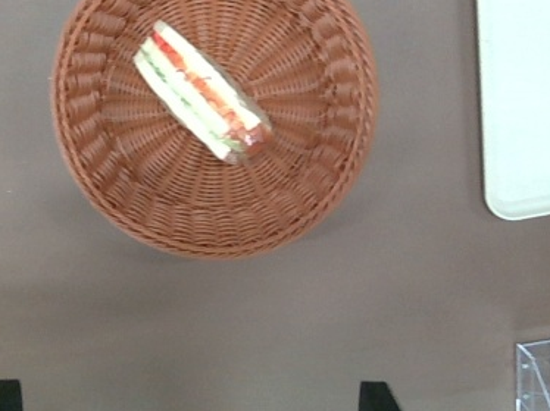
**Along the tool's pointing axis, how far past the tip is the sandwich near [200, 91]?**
32.7 cm

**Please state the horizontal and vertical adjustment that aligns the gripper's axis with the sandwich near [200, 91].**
1.7 cm to the left / 9.5 cm up

